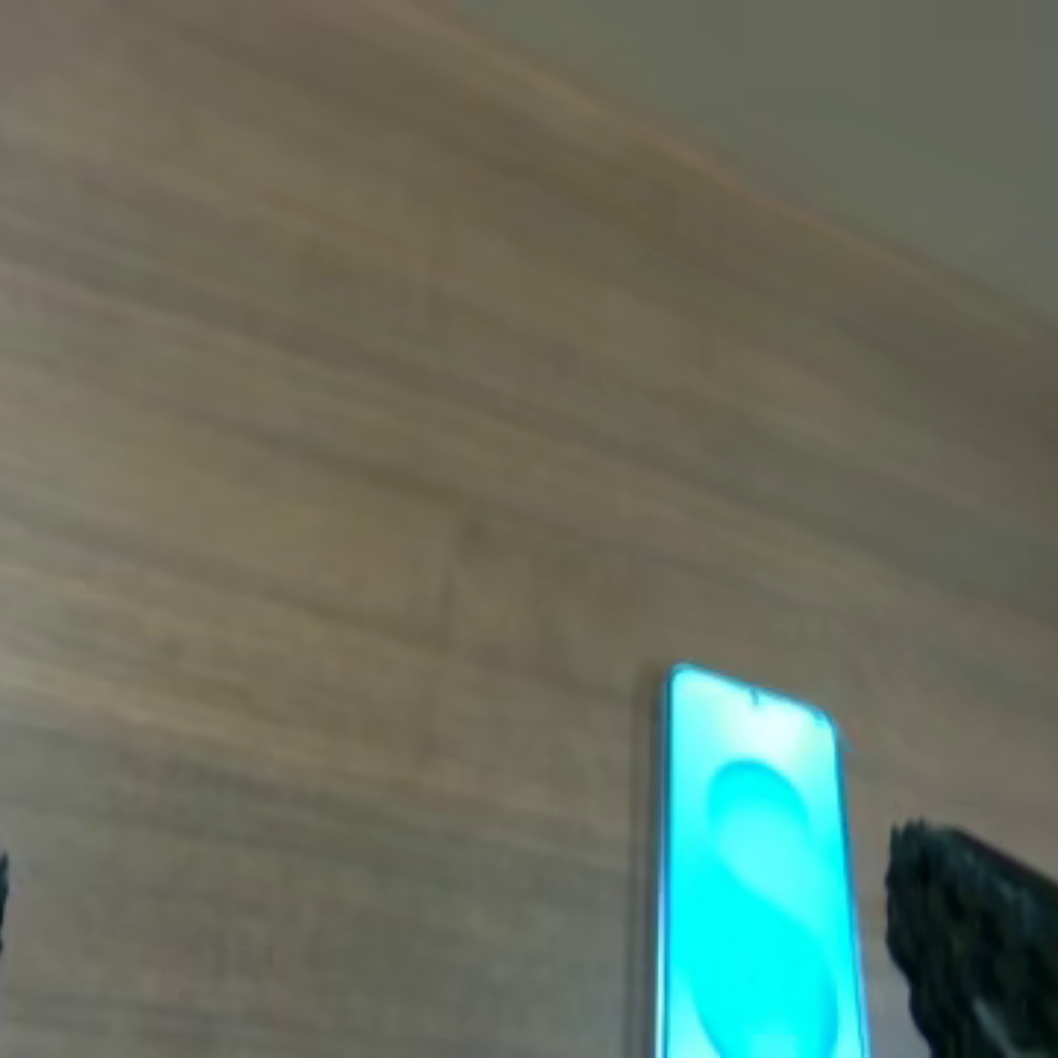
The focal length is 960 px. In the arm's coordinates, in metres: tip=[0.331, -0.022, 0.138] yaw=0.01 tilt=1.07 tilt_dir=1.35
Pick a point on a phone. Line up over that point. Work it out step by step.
Phone: pixel (759, 930)
Where the gripper would land: (190, 1011)
Offset right in the picture ≈ 0.161 m
Offset up in the picture ≈ 0.029 m
Picture right, in the arm's axes = (cos(yaw), sin(yaw)) = (cos(0.01), sin(0.01)) = (1.000, 0.010)
Picture up, in the arm's axes = (-sin(yaw), cos(yaw)) = (-0.010, 1.000)
Move = offset right × picture right + offset up × picture up = 0.161 × (1.000, 0.010) + 0.029 × (-0.010, 1.000) = (0.161, 0.031) m
Target = tip + move = (0.331, -0.022) + (0.161, 0.031) = (0.492, 0.009) m
Length of the move = √(0.161² + 0.031²) = 0.164 m
Lined up before moving (within 0.02 m)? 0.164 ≥ 0.02, so no
